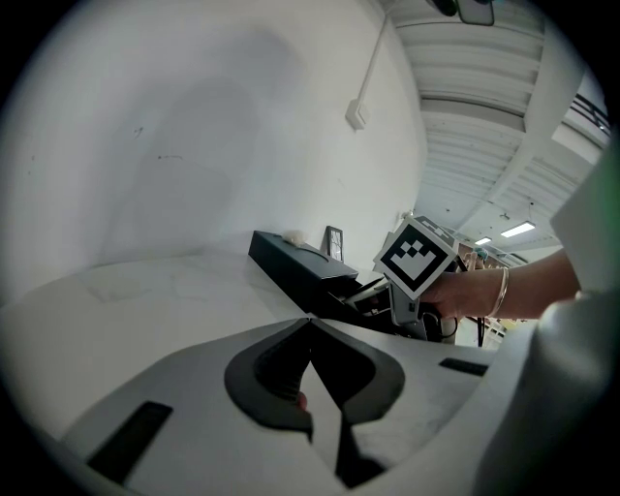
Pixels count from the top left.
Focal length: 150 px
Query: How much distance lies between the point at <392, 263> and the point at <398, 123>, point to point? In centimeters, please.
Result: 113.2 cm.
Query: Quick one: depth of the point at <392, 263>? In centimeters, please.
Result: 15.0 cm.
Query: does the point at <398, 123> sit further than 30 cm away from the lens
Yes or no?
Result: Yes.
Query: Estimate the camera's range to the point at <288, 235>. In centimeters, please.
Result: 36.2 cm.
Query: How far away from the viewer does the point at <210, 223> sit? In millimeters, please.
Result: 281 mm.
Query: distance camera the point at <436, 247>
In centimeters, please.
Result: 11.8 cm.
